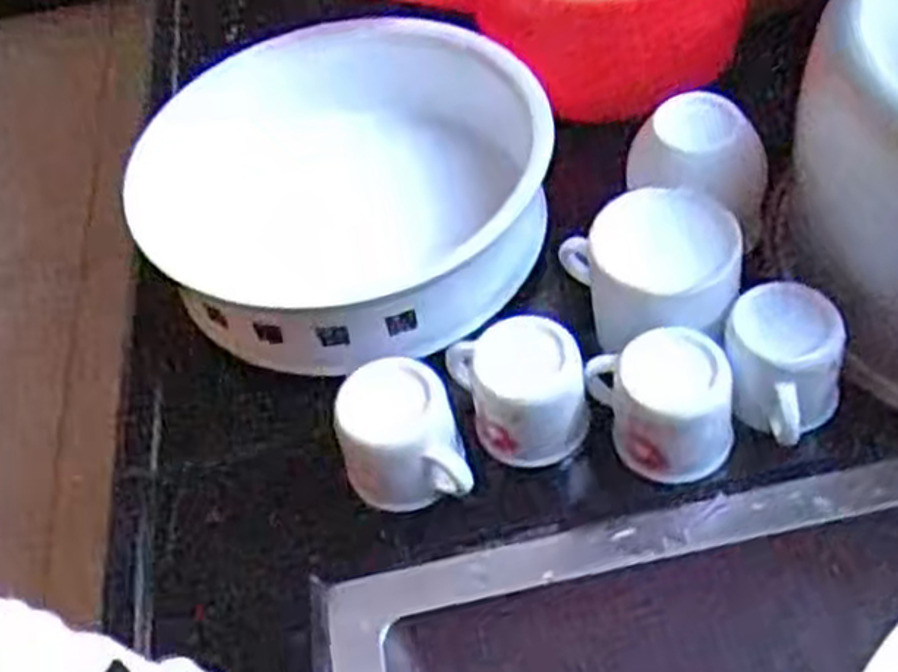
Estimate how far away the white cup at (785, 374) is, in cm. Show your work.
Edge pixels: (787, 281), (787, 447)
Actual size ≈ 7.5 cm
Size in pixels = 447 - 281 = 166 px
Focal length ≈ 1080 px
Depth = focal length × actual size / size in pixels = 1080 × 7.5 / 166 = 48.8 cm
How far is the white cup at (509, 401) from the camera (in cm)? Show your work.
Edge pixels: (498, 321), (560, 463)
Actual size ≈ 7.2 cm
Size in pixels = √((560 - 498)² + (463 - 321)²) = 155 px
Depth = focal length × actual size / size in pixels = 1080 × 7.2 / 155 = 50.2 cm
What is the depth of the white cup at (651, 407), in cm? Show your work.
Edge pixels: (662, 327), (662, 485)
Actual size ≈ 7.1 cm
Size in pixels = 485 - 327 = 158 px
Depth = focal length × actual size / size in pixels = 1080 × 7.1 / 158 = 48.5 cm
